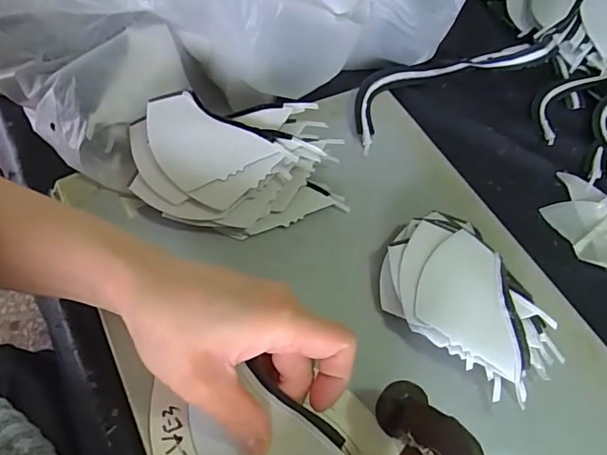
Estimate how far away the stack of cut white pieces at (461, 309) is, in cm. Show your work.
Edge pixels: (388, 245), (549, 379)
True span ≈ 14.0 cm
Span in the image = √((549 − 388)² + (379 − 245)²) = 209 px
Focal length ≈ 460 px
Depth = focal length × true span / span in the image = 460 × 14.0 / 209 = 30.8 cm
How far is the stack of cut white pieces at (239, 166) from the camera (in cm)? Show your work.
Edge pixels: (129, 188), (349, 209)
True span ≈ 15.8 cm
Span in the image = √((349 − 129)² + (209 − 188)²) = 221 px
Depth = focal length × true span / span in the image = 460 × 15.8 / 221 = 32.9 cm
